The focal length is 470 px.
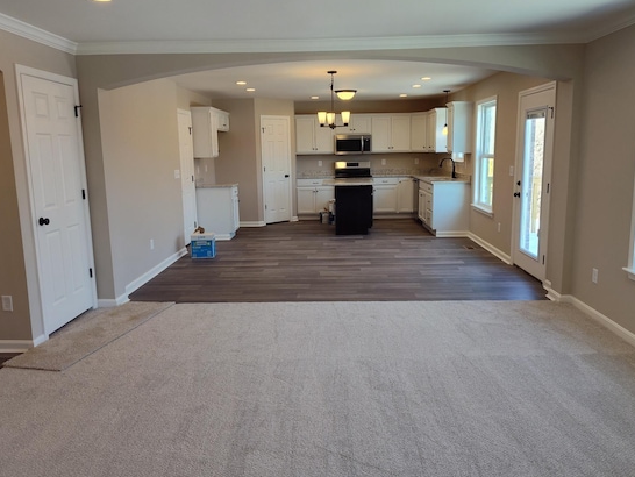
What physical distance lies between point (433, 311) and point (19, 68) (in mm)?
3907

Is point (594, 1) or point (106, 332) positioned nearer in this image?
point (594, 1)

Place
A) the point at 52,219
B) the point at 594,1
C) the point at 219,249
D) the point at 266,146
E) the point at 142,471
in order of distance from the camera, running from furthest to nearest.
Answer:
the point at 266,146 → the point at 219,249 → the point at 52,219 → the point at 594,1 → the point at 142,471

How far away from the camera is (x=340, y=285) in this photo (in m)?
5.19

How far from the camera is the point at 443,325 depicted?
3965 mm

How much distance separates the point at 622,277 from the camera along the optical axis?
3656 millimetres

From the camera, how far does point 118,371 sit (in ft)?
10.8

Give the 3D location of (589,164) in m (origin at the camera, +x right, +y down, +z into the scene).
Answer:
(2.40, -0.65, 4.11)

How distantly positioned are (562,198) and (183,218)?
500cm

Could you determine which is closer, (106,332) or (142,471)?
(142,471)

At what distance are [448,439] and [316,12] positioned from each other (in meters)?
2.90

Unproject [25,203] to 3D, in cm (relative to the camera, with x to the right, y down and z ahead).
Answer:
(-223, -27, 362)

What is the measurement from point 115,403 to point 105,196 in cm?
230

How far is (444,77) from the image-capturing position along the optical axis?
265 inches

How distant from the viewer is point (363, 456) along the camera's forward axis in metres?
2.31

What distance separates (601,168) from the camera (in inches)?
154

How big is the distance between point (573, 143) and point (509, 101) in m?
1.91

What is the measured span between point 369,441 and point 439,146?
710cm

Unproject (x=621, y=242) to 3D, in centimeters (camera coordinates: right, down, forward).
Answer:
(239, 3, 367)

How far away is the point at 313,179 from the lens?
10032mm

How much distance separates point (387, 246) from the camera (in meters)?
7.18

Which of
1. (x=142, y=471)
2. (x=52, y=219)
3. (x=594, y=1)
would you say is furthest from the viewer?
(x=52, y=219)

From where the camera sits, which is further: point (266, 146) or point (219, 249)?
point (266, 146)
